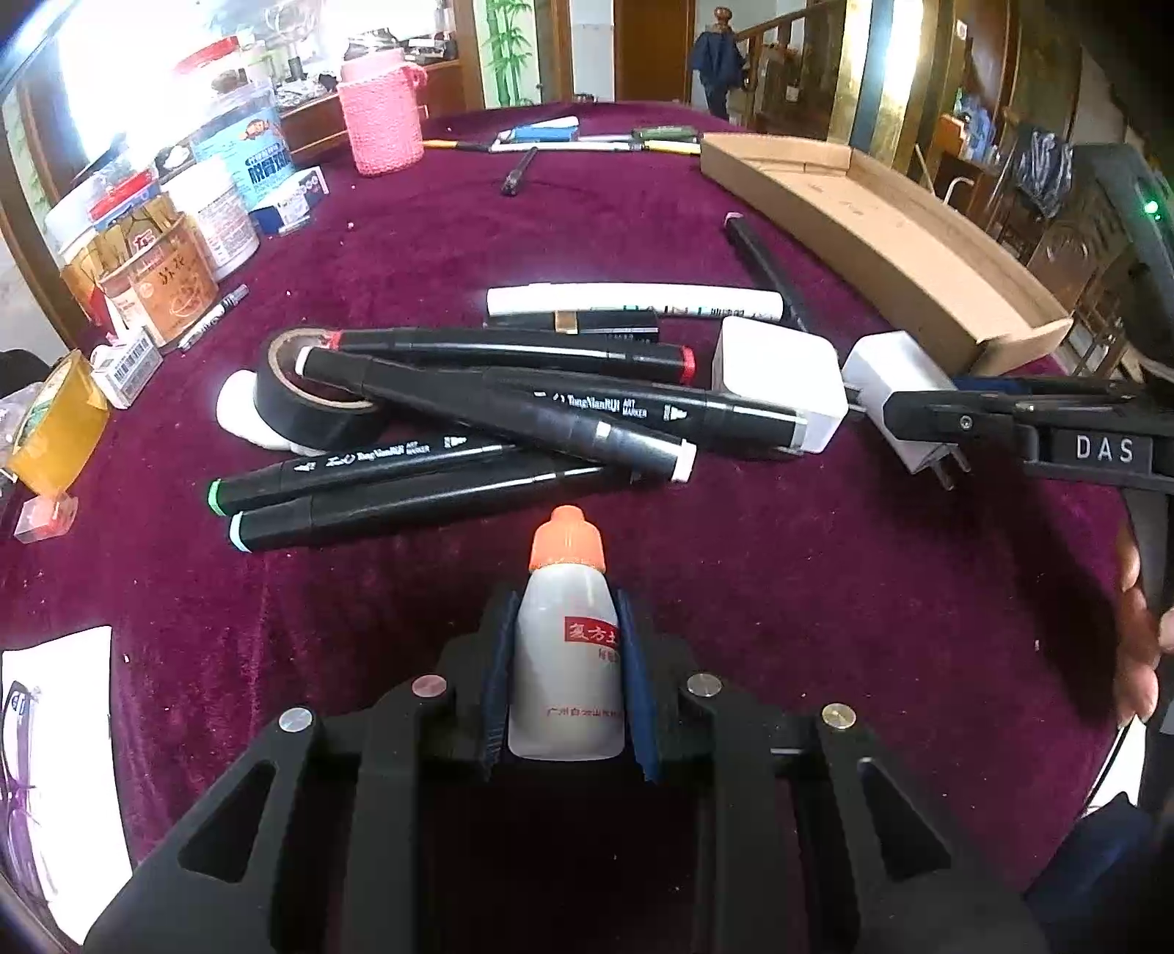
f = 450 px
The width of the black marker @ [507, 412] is 0.014 m.
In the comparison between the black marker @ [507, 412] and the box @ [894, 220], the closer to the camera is the black marker.
